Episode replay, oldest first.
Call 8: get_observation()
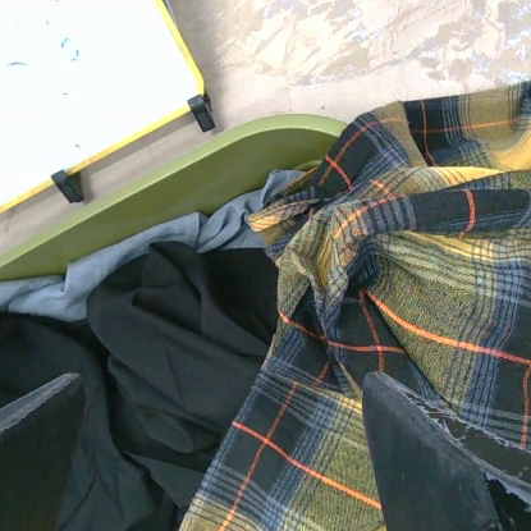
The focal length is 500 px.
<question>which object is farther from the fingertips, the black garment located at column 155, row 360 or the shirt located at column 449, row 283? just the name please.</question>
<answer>The black garment</answer>
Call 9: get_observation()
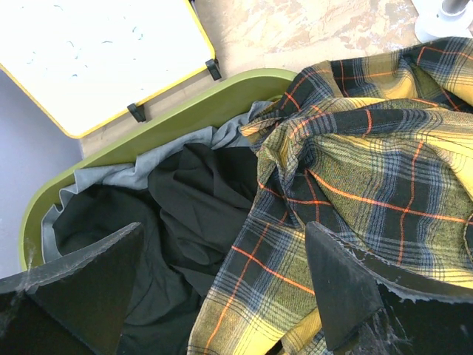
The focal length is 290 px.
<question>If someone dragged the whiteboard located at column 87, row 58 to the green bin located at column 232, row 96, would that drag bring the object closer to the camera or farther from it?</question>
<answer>Closer</answer>
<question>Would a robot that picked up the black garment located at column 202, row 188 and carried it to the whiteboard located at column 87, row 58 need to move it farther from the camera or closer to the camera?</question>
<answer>Farther</answer>
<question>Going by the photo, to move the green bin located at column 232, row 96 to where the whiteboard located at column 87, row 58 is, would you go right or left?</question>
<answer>Left</answer>
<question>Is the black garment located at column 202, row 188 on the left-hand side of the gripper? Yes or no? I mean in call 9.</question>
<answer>Yes</answer>
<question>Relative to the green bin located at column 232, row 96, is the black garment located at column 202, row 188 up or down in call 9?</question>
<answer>Down</answer>
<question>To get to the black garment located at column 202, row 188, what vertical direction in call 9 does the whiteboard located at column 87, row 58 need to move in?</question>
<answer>Down</answer>
